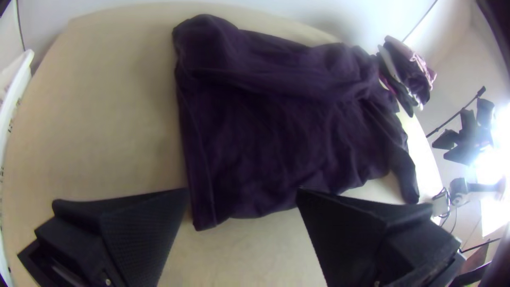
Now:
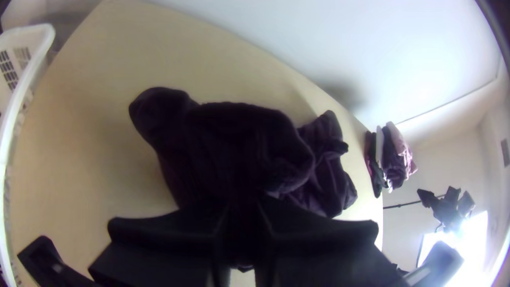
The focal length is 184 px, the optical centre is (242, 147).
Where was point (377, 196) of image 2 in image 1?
[411, 115]
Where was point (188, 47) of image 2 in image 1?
[149, 18]
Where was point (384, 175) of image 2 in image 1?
[407, 90]
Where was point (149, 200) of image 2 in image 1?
[120, 134]
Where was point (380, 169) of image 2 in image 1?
[400, 84]
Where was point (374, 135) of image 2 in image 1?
[379, 54]
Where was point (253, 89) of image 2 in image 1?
hidden
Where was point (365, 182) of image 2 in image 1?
hidden
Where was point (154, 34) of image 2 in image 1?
[117, 21]
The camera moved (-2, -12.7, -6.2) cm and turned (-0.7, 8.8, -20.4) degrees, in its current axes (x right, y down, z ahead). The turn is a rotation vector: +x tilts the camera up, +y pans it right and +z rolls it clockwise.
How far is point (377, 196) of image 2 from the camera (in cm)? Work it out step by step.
In image 1: (411, 115)
Lens distortion: too large to triangulate
Depth by eye ≈ 64.2 cm
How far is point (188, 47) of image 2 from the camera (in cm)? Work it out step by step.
In image 1: (149, 18)
Lens distortion: too large to triangulate
Depth by eye ≈ 30.0 cm
